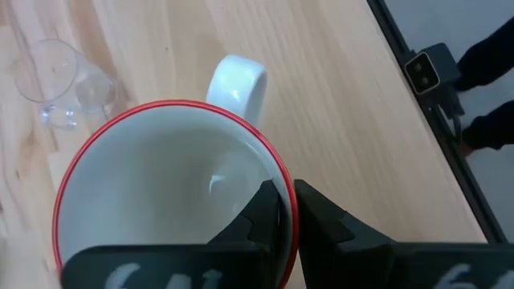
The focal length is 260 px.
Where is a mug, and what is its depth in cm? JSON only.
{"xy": [169, 171], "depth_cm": 12.6}
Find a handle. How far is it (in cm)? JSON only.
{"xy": [239, 79], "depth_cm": 9.8}
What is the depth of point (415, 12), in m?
1.192
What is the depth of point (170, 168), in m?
0.126
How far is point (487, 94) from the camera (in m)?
1.121
